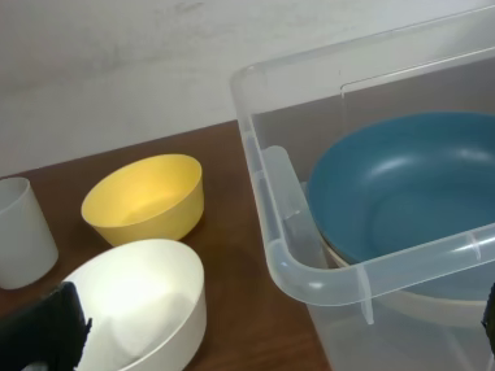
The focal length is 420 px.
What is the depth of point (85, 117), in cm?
61.4
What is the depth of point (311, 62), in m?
0.38
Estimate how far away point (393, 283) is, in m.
0.16
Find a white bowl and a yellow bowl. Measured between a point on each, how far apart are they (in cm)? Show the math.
White bowl: pixel (139, 283), depth ≈ 33.9 cm
Yellow bowl: pixel (146, 203), depth ≈ 44.7 cm
Gap in the image plane ≈ 6.1 cm
Depth gap = 44.7 - 33.9 = 10.8 cm
Total distance = sqrt(gap in the image plane^2 + depth gap^2) = sqrt(6.1^2 + 10.8^2) = 12.4 cm
